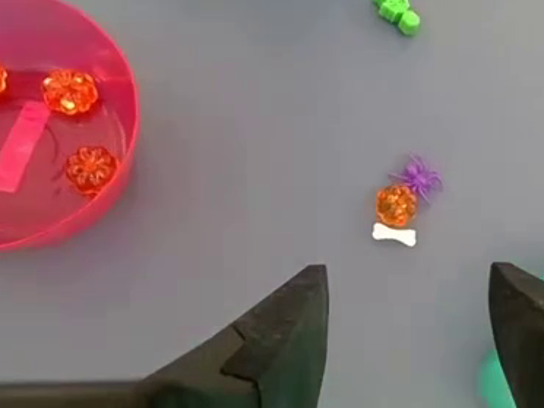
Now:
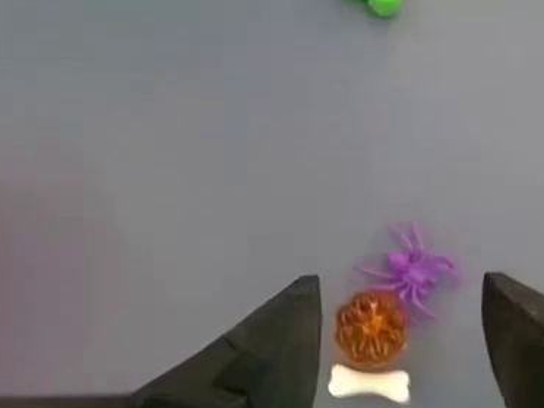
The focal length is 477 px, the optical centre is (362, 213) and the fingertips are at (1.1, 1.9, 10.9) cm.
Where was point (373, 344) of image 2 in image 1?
[397, 212]
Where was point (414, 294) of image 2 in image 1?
[420, 189]
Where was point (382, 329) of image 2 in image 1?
[402, 205]
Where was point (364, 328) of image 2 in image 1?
[392, 203]
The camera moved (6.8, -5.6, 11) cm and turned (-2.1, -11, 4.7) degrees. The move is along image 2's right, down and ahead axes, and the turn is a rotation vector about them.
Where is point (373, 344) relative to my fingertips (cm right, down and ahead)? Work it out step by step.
Match in image 1: (397, 212)
Lens distortion: small
With the camera's turn undone = (397, 212) rotated by (2.1, 11, -4.7) degrees = (491, 187)
Parallax in y = 187 - 344 = -157 px
Pixels from centre = 187 - 213 = -26 px
Depth = (focal length * move down - pixels from centre * move ahead) / parallax = (477 * (-5.6) - (-26) * 11) / (-157) = (-2671.2 - (-286)) / (-157) = -2385.2 / (-157) = 15.2 cm
Right of the camera = (x - centre x) * depth / focal length = (373 - 362) * 15.2 / 477 = 0.4 cm
Down from the camera = (y - centre y) * depth / focal length = (344 - 213) * 15.2 / 477 = 4.2 cm
Offset = (right, down, depth) - fingertips = (0.4, 4.2, 15.2) - (1.1, 1.9, 10.9) = (-0.7, 2.3, 4.3) cm
Would closing now pinch that exact spot? no
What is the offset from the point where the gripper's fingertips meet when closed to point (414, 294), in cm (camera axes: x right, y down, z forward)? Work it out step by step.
Match in image 1: (420, 189)
Lens distortion: small
With the camera's turn undone = (420, 189) rotated by (2.1, 11, -4.7) degrees = (514, 161)
Parallax in y = 161 - 294 = -133 px
Pixels from centre = 161 - 213 = -52 px
Depth = (focal length * move down - pixels from centre * move ahead) / parallax = (477 * (-5.6) - (-52) * 11) / (-133) = (-2671.2 - (-572)) / (-133) = -2099.2 / (-133) = 15.8 cm
Right of the camera = (x - centre x) * depth / focal length = (414 - 362) * 15.8 / 477 = 1.7 cm
Down from the camera = (y - centre y) * depth / focal length = (294 - 213) * 15.8 / 477 = 2.7 cm
Offset = (right, down, depth) - fingertips = (1.7, 2.7, 15.8) - (1.1, 1.9, 10.9) = (0.6, 0.8, 4.9) cm
Would closing now pinch that exact spot? no
